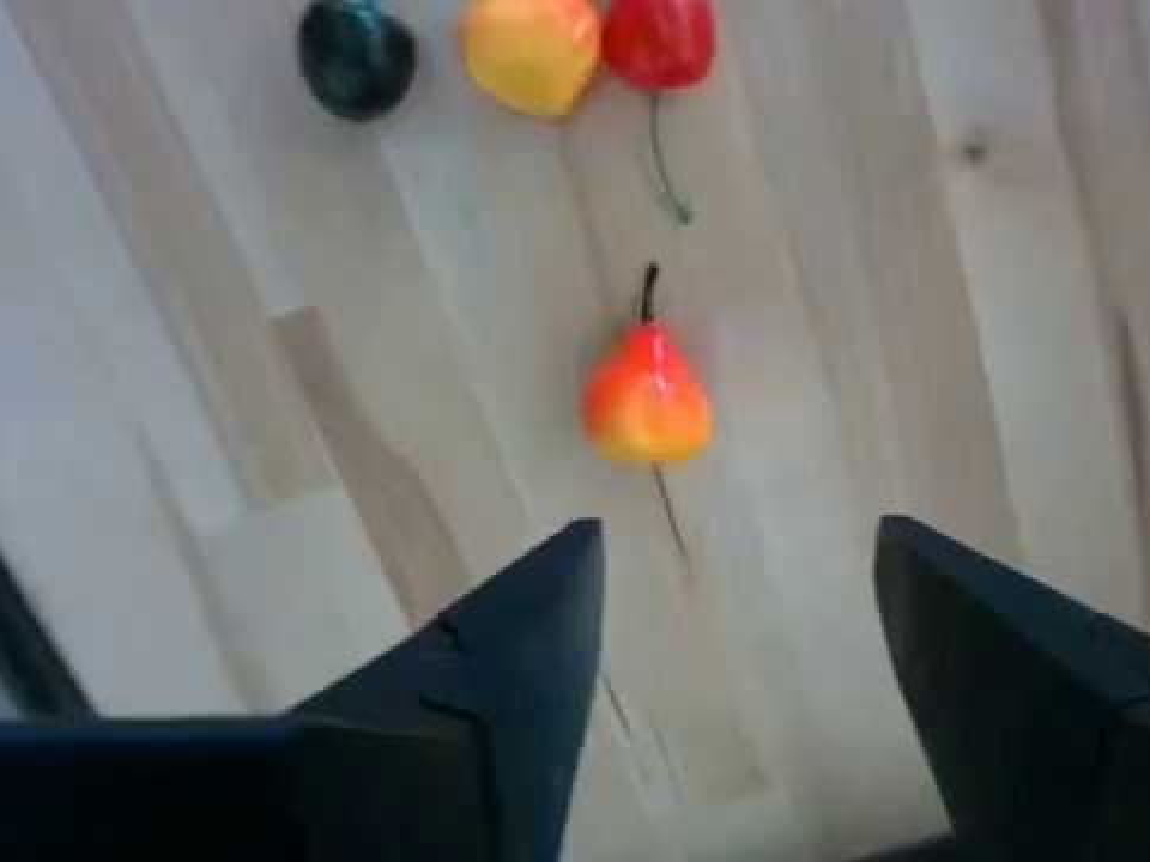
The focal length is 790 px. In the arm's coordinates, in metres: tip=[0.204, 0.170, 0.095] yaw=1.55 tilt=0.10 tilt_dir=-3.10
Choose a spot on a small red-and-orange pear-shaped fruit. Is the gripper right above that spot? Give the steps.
Small red-and-orange pear-shaped fruit: at (648, 398)
Going straight down, the gripper lands at: (723, 400)
Gap right in the picture ≈ -0.019 m
Gap up in the picture ≈ 0.005 m
Picture right, in the arm's axes = (cos(yaw), sin(yaw)) = (cos(1.55), sin(1.55)) = (0.021, 1.000)
Picture up, in the arm's axes = (-sin(yaw), cos(yaw)) = (-1.000, 0.021)
Move = gap right × picture right + gap up × picture up = -0.019 × (0.021, 1.000) + 0.005 × (-1.000, 0.021) = (-0.005, -0.019) m
Target = tip + move = (0.204, 0.170) + (-0.005, -0.019) = (0.199, 0.151) m
Distance to move = √((-0.005)² + (-0.019)²) = 0.01965 m
Lined up (within 0.02 m)? 0.01965 < 0.02, so yes
